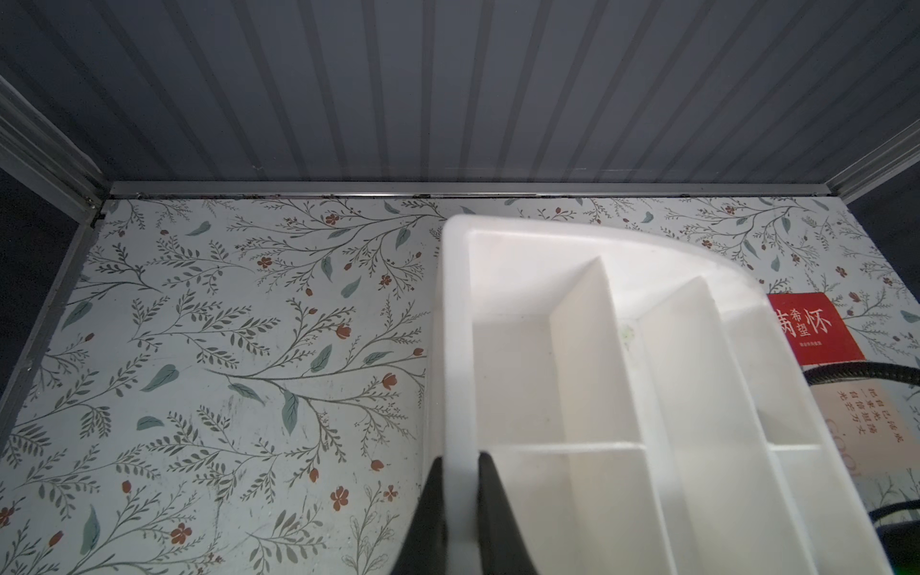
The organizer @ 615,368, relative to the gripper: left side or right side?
right
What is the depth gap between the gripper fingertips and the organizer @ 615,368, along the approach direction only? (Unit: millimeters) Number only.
50
